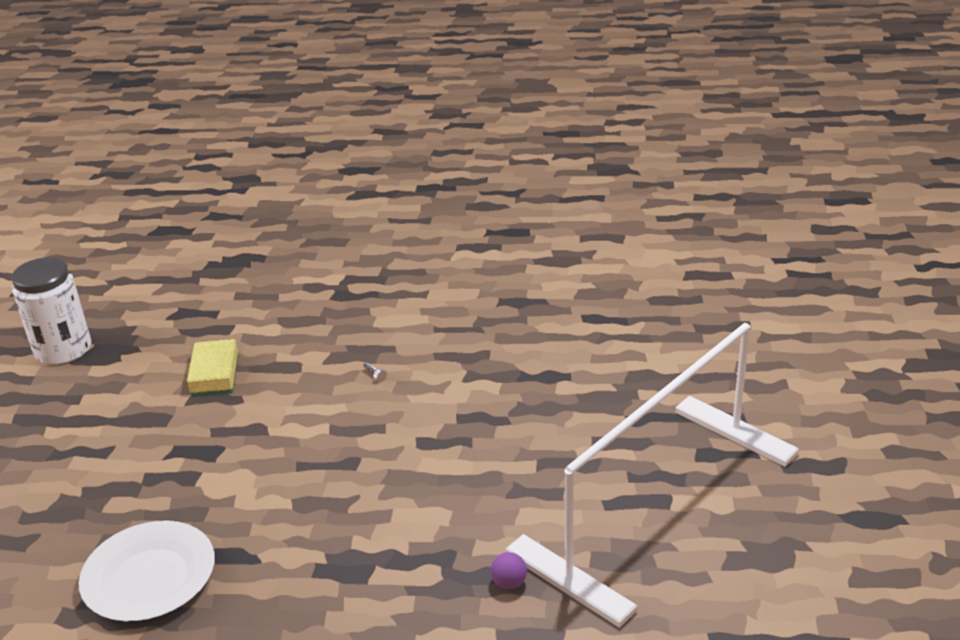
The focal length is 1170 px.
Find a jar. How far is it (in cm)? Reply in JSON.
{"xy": [50, 310], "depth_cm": 160.2}
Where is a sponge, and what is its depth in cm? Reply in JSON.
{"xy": [213, 368], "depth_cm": 158.5}
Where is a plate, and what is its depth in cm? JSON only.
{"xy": [146, 570], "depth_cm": 132.1}
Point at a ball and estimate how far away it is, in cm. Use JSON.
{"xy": [508, 570], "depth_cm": 125.5}
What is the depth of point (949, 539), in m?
1.309
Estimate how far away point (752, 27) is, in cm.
256.8
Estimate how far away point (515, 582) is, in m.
1.258
